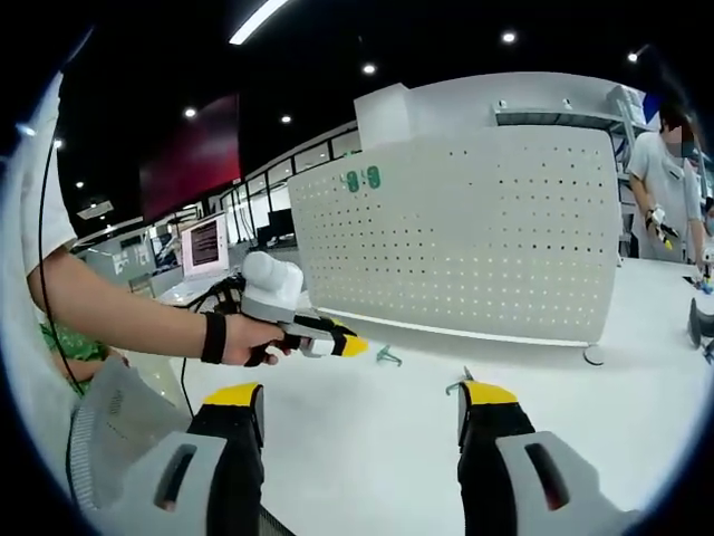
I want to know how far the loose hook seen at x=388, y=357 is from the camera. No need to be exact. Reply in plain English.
From the lens, the loose hook seen at x=388, y=357 is about 40 centimetres away.

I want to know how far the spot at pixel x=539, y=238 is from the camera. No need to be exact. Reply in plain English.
From the lens, the spot at pixel x=539, y=238 is about 29 centimetres away.

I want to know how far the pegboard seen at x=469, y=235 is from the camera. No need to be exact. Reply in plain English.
From the lens, the pegboard seen at x=469, y=235 is about 36 centimetres away.

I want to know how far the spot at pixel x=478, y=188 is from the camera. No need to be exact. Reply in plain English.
From the lens, the spot at pixel x=478, y=188 is about 32 centimetres away.

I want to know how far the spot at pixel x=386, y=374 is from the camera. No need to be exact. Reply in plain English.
From the lens, the spot at pixel x=386, y=374 is about 36 centimetres away.

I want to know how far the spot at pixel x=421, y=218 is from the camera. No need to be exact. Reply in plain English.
From the lens, the spot at pixel x=421, y=218 is about 40 centimetres away.

